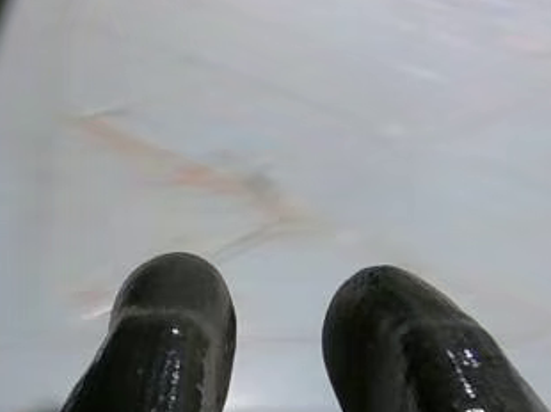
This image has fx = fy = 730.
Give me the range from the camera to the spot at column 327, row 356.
10.5 cm
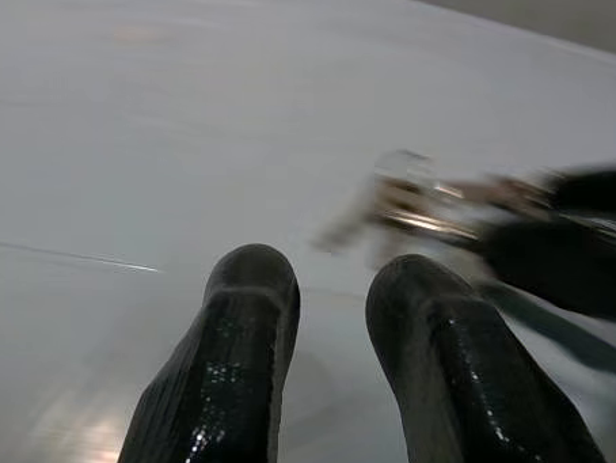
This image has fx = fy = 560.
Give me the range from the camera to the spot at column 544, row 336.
16.0 cm
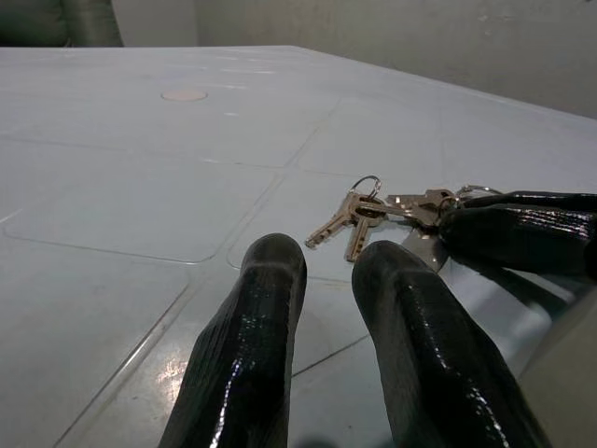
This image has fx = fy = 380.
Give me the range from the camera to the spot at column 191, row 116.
35.9 cm
